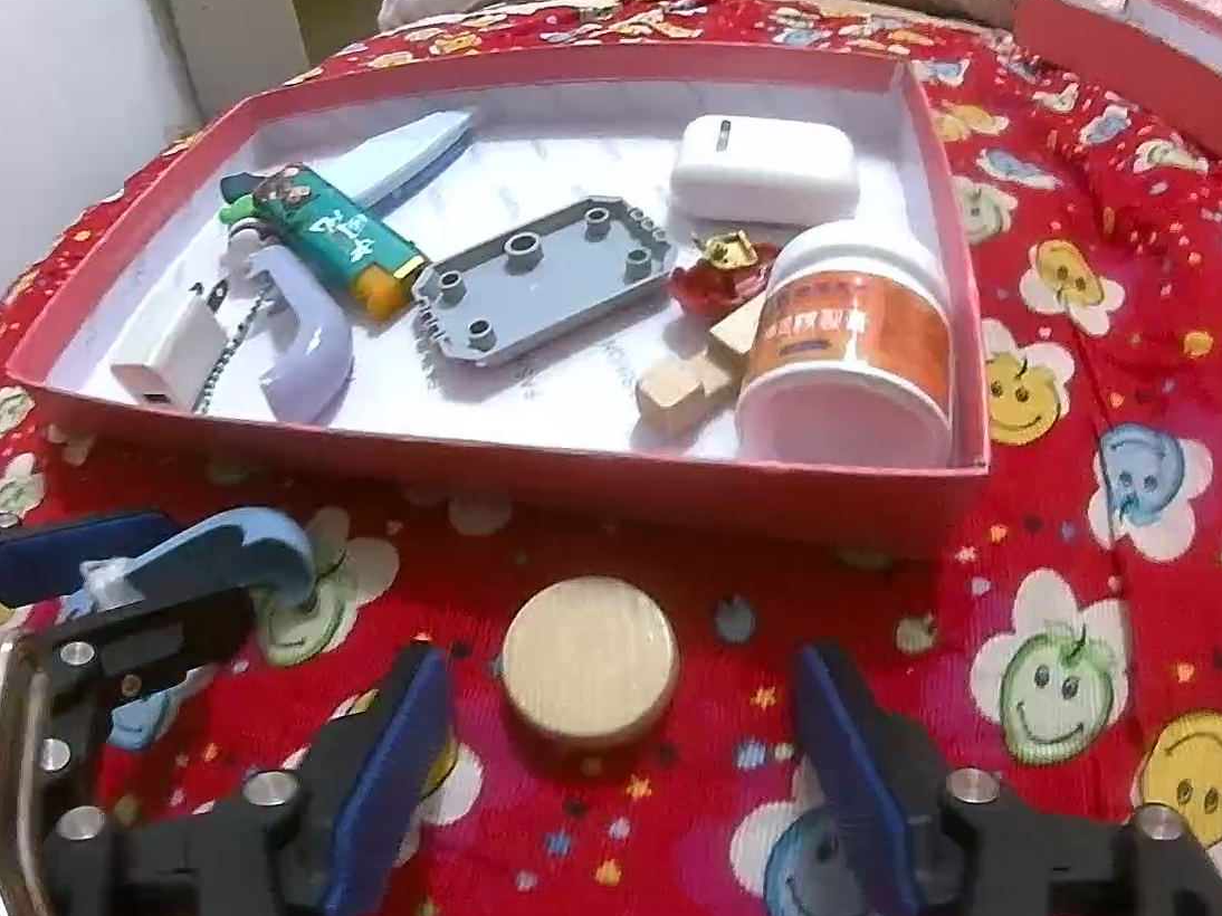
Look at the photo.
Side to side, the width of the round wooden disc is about 3.1 cm.
